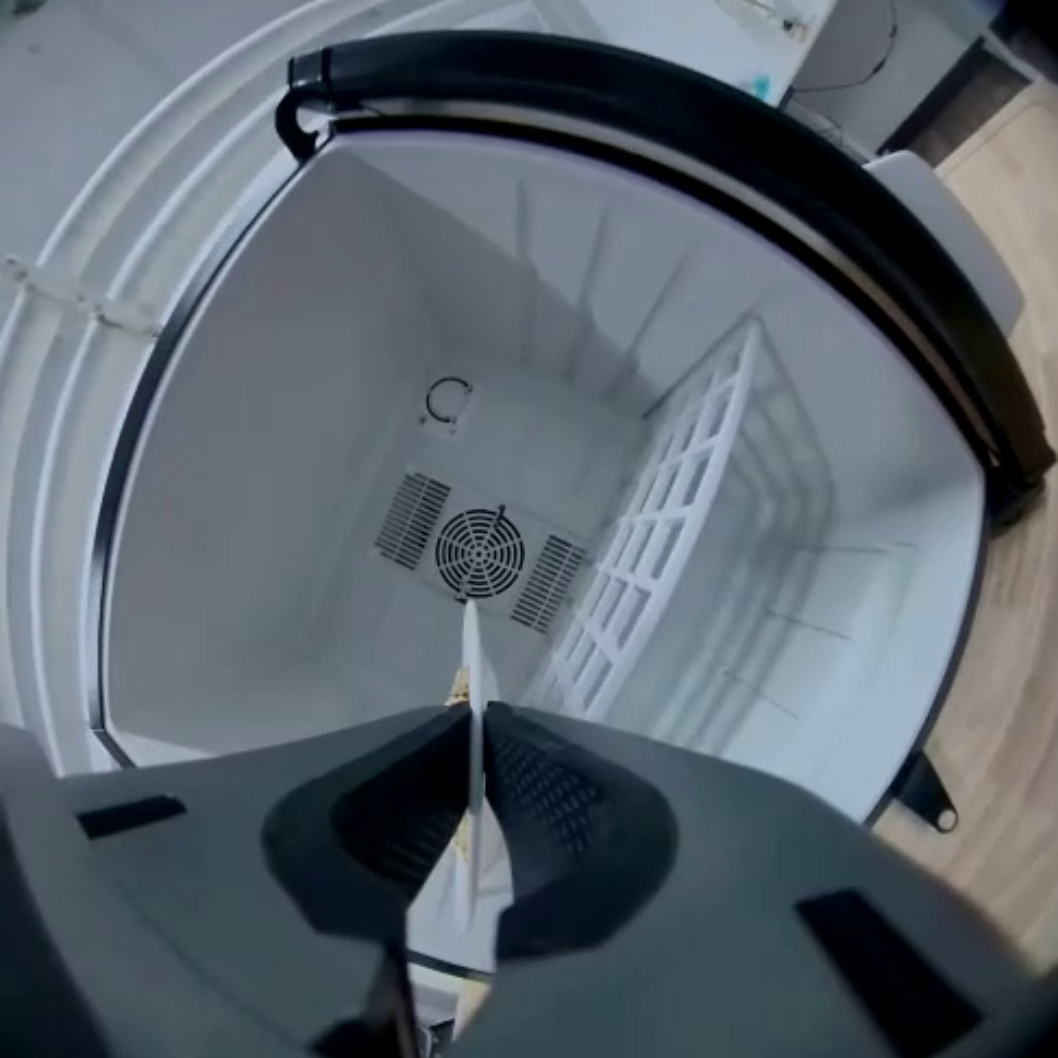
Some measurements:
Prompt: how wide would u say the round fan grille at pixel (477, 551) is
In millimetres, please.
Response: roughly 83 millimetres

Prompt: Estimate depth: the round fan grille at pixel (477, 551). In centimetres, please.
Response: 30.3 centimetres.

